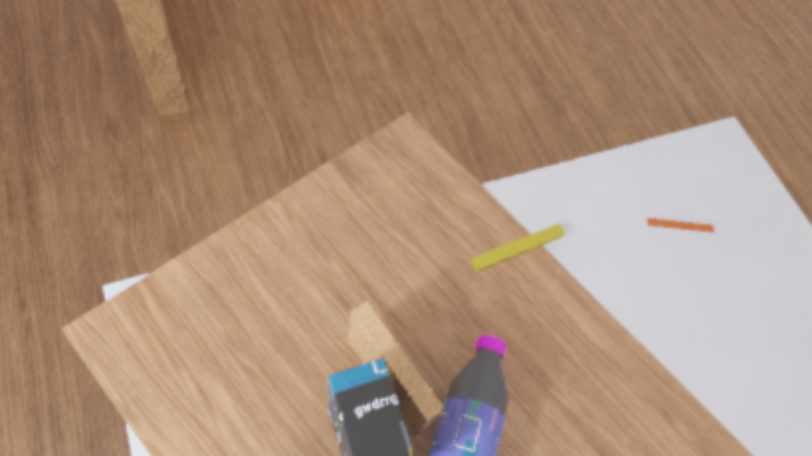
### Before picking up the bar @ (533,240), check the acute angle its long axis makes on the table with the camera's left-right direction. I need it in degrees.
Roughly 25 degrees.

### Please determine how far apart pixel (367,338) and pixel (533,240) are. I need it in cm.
Roughly 25.2 cm.

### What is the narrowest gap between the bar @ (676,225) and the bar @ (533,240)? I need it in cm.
Roughly 11.9 cm.

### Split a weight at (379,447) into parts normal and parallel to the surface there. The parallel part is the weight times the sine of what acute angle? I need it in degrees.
Roughly 0 degrees.

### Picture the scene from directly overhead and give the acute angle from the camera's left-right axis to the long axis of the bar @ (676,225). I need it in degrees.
Roughly 3 degrees.

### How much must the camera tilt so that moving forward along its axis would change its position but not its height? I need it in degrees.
Roughly 62 degrees.

